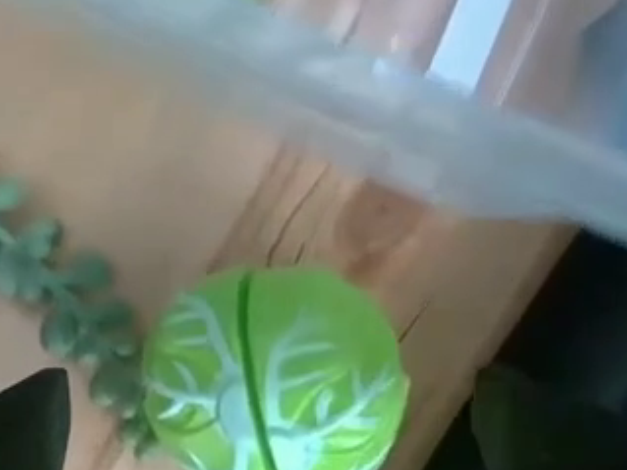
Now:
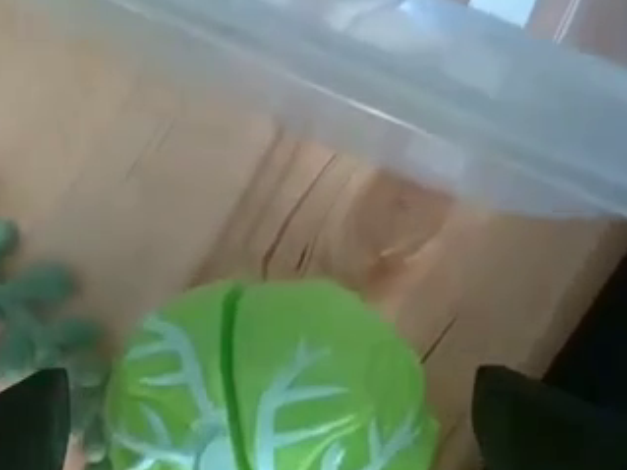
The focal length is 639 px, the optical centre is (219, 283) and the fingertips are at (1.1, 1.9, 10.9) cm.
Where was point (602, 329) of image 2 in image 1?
[545, 313]
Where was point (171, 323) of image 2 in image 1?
[198, 297]
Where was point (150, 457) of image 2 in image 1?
[180, 401]
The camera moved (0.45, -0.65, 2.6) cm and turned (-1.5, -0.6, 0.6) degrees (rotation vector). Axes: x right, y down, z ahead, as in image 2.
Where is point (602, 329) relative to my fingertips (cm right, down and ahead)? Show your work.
In image 1: (545, 313)
Lens distortion: small
Corrected for the turn = (545, 313) rotated by (1.5, 0.6, -0.6) degrees = (553, 293)
Disparity in x = 553 - 602 = -49 px
Pixels from centre = 553 - 219 = 334 px
Depth = (focal length * move right - pixels from centre * move ahead) / disparity = (639 * 0.45 - 334 * 2.6) / (-49) = (287.55 - 868.4) / (-49) = -580.85 / (-49) = 11.9 cm
Right of the camera = (x - centre x) * depth / focal length = (602 - 219) * 11.9 / 639 = 7.1 cm
Down from the camera = (y - centre y) * depth / focal length = (329 - 283) * 11.9 / 639 = 0.9 cm
From the fingertips = (right, down, depth) - fingertips = (7.1, 0.9, 11.9) - (1.1, 1.9, 10.9) = (6.0, -1.0, 1.0) cm
Between the fingers? no
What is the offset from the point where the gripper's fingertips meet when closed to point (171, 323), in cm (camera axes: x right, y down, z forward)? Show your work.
In image 1: (198, 297)
Lens distortion: small
Corrected for the turn = (198, 297) rotated by (1.5, 0.6, -0.6) degrees = (205, 280)
Disparity in y = 280 - 323 = -43 px
Pixels from centre = 280 - 283 = -3 px
Depth = (focal length * move down - pixels from centre * move ahead) / disparity = (639 * (-0.65) - (-3) * 2.6) / (-43) = (-415.35 - (-7.8)) / (-43) = -407.55 / (-43) = 9.5 cm
Right of the camera = (x - centre x) * depth / focal length = (171 - 219) * 9.5 / 639 = -0.7 cm
Down from the camera = (y - centre y) * depth / focal length = (323 - 283) * 9.5 / 639 = 0.6 cm
From the fingertips = (right, down, depth) - fingertips = (-0.7, 0.6, 9.5) - (1.1, 1.9, 10.9) = (-1.8, -1.3, -1.4) cm
Between the fingers? maybe
